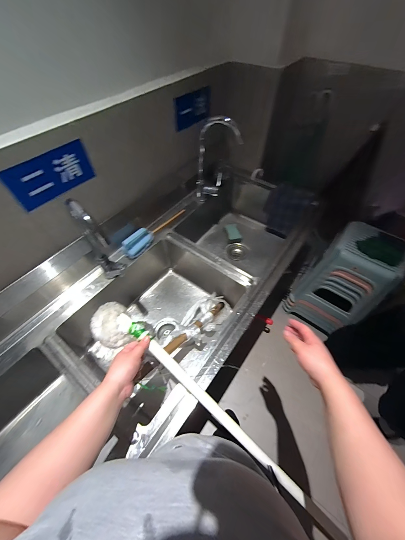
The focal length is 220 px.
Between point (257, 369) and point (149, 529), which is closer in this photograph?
point (149, 529)

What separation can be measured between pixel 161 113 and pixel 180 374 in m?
0.84

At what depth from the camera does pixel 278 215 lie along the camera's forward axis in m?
1.06

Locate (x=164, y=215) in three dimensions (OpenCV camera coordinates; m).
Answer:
(-0.171, -0.245, 0.969)

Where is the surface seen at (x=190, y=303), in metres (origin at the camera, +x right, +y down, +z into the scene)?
(-0.053, 0.152, 0.975)

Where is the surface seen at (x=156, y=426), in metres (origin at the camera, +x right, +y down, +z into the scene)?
(-0.113, 0.386, 0.534)

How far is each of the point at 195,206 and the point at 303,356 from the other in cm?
79.6

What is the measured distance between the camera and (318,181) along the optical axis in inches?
46.85

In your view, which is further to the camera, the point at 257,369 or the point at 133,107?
the point at 257,369

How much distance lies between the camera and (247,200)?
1.19 m

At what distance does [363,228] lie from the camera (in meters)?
1.06

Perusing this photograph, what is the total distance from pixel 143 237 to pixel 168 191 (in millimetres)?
275

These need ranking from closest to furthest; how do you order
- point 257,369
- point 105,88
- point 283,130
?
point 105,88
point 283,130
point 257,369

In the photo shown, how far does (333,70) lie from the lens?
86.3cm

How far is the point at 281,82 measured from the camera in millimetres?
856

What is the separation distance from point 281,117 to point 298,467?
65.52 inches

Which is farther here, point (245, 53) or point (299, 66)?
point (299, 66)

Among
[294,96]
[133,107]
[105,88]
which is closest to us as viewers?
[105,88]

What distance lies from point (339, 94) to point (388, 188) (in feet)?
1.52

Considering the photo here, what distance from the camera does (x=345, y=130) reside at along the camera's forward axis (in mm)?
983

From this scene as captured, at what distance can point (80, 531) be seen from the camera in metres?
0.18

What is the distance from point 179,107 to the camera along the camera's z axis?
79.7 cm

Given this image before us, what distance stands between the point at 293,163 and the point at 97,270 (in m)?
1.11
